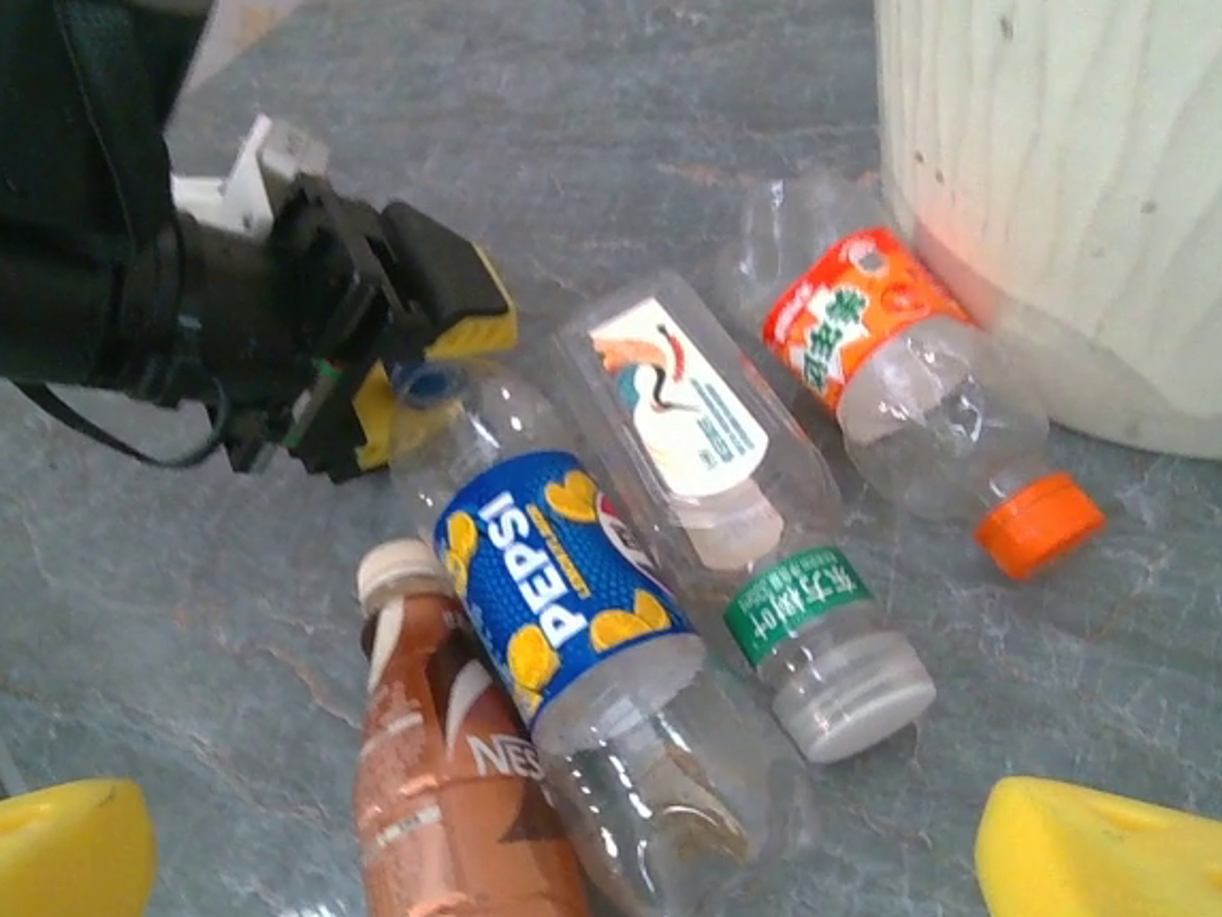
[request] Say which is more distant from the camera: the orange-labelled bottle at pixel (x=866, y=342) or the brown bottle at pixel (x=448, y=841).
[reply] the orange-labelled bottle
[request] So how far away from us is the white-labelled bottle at pixel (x=692, y=438) in this picture?
[reply] 9.8 inches
[request] Q: distance between the white-labelled bottle at pixel (x=692, y=438) and the Pepsi bottle at pixel (x=555, y=591)?
[reply] 2.4 inches
